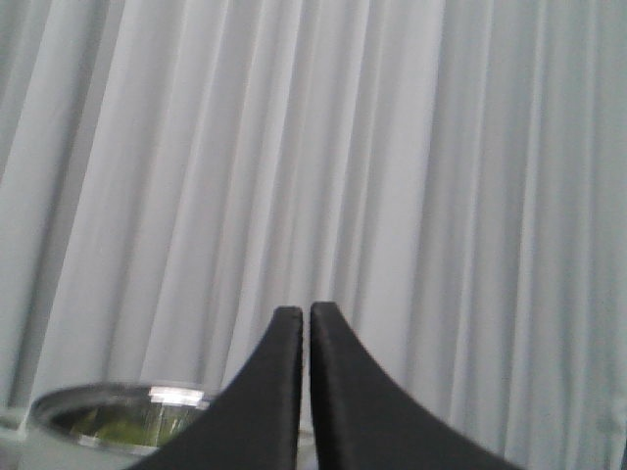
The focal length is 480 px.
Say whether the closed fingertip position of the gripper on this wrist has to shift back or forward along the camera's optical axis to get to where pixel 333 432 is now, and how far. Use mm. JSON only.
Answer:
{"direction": "back", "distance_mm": 50}

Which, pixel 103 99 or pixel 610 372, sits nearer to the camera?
pixel 103 99

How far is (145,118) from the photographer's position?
2.559 feet

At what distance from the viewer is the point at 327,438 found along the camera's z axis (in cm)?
8.0

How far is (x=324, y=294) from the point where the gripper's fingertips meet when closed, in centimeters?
70.2

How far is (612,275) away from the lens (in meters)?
1.05

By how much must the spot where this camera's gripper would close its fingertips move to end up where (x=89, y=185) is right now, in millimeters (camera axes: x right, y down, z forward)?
(-327, -73, 624)

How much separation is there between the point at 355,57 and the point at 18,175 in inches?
22.80

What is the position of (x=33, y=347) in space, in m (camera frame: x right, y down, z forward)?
(-0.400, 0.199, 0.722)

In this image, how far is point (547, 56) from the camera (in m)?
0.99

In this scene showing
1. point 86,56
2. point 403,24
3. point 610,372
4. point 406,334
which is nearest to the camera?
point 86,56

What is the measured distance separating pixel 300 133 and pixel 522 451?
28.22 inches

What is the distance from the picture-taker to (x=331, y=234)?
83.6 centimetres

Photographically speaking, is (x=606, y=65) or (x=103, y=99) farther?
(x=606, y=65)

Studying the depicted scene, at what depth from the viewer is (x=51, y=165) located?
74.1 cm

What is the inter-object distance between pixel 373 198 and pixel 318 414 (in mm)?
819

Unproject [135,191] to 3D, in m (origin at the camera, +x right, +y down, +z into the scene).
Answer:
(-0.271, -0.036, 0.786)

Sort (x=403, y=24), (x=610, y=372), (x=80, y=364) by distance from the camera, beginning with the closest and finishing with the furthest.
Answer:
(x=80, y=364) → (x=403, y=24) → (x=610, y=372)

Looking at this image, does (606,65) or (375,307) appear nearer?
(375,307)

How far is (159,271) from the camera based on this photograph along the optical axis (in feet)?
2.54

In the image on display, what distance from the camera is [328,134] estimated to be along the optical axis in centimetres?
88.9

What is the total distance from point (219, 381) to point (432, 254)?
0.45 meters

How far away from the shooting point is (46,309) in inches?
28.77

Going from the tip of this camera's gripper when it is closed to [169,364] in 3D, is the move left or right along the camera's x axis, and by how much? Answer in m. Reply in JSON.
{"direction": "left", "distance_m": 0.207}

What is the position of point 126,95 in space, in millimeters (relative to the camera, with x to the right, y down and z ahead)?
(-280, -187, 771)

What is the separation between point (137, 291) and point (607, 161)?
0.97m

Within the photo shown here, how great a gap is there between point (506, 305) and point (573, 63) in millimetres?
515
